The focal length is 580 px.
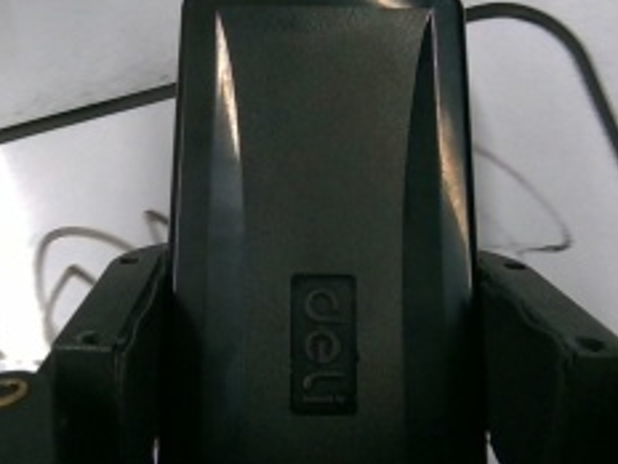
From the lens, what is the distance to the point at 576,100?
0.136 meters

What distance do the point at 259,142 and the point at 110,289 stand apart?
0.030m

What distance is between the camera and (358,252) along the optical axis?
82mm

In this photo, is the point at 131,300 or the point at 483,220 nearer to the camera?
the point at 131,300

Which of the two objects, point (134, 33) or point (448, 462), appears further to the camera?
point (134, 33)

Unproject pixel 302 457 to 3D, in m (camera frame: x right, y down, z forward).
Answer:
(-0.001, 0.029, 0.075)

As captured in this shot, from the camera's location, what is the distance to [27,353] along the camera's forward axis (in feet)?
0.363

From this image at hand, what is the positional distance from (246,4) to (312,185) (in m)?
0.030

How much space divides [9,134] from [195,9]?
0.060 meters

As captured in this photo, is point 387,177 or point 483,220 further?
point 483,220

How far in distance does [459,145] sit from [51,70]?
0.093m

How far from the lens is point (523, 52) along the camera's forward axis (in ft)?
0.451

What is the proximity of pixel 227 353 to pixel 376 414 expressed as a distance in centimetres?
2.1

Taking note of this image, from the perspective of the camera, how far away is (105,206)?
0.390 ft

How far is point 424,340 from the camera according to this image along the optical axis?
8.0 cm

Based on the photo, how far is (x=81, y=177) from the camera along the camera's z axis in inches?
4.72

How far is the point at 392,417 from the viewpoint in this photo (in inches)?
3.03

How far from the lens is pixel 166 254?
8.7 cm

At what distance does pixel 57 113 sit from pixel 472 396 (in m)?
0.103

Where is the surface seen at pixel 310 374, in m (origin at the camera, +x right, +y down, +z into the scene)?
(0.000, 0.019, 0.077)

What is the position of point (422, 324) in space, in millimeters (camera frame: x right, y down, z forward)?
(15, 13, 80)
